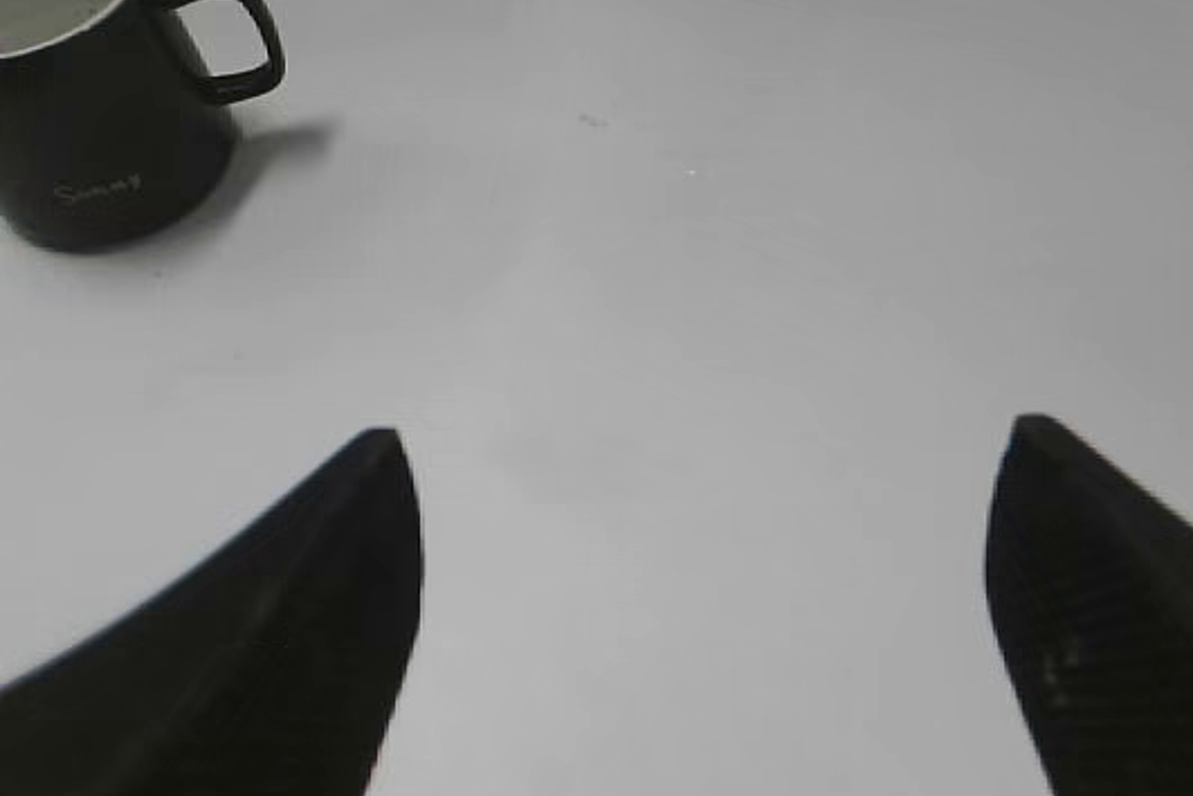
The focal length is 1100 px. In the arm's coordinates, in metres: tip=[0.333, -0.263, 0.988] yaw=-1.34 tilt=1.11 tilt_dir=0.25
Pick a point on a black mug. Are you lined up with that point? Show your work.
Black mug: at (102, 91)
Where the gripper would land if it went straight down: below the picture
Gap right in the picture: about -0.199 m
Gap up in the picture: about 0.224 m
Picture right, in the arm's axes = (cos(yaw), sin(yaw)) = (cos(-1.34), sin(-1.34)) = (0.229, -0.973)
Picture up, in the arm's axes = (-sin(yaw), cos(yaw)) = (0.973, 0.229)
Move = gap right * picture right + gap up * picture up = -0.199 * (0.229, -0.973) + 0.224 * (0.973, 0.229) = (0.172, 0.245) m
New position = tip + move = (0.333, -0.263) + (0.172, 0.245) = (0.505, -0.018) m
Distance to move = sqrt(0.172^2 + 0.245^2) = 0.299 m
Lined up (within 0.02 m)? 0.299 >= 0.02, so no
